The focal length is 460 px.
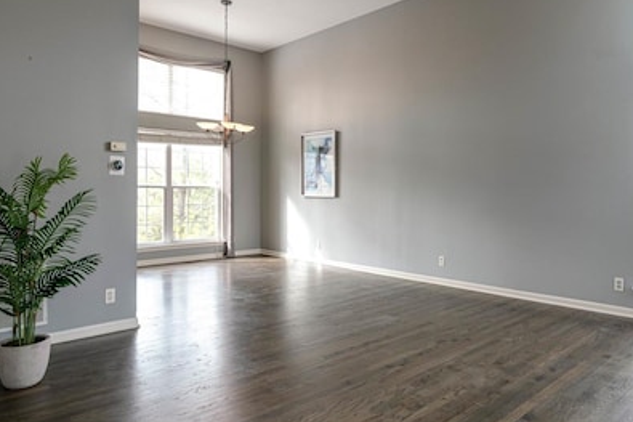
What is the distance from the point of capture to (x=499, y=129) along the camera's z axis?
501 centimetres

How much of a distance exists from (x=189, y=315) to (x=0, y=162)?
6.55ft

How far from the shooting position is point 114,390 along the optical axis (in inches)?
113

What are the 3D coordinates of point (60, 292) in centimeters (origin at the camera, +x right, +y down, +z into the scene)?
(-195, 62, 371)

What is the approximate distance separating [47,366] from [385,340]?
2323mm

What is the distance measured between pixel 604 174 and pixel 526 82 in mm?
1288

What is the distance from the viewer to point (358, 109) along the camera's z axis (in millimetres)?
6818

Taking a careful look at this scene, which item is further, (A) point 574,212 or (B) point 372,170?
(B) point 372,170

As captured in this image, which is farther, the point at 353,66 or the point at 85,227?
the point at 353,66

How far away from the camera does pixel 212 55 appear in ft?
26.2

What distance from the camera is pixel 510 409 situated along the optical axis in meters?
2.42

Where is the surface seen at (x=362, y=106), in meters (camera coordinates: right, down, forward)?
(0.72, -1.57, 6.74)

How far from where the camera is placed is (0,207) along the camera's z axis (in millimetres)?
3143

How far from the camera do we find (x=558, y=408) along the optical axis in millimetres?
2414

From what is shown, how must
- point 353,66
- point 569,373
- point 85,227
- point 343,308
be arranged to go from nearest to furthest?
point 569,373, point 85,227, point 343,308, point 353,66

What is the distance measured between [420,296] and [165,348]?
9.10ft

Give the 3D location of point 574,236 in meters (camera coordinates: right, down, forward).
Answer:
(2.61, 0.25, 4.41)

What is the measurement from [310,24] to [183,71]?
89.9 inches

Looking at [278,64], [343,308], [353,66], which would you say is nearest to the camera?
[343,308]

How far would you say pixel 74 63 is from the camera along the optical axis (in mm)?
3737

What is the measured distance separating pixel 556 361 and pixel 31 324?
135 inches

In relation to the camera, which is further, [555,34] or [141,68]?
[141,68]

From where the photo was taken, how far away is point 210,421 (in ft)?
8.01
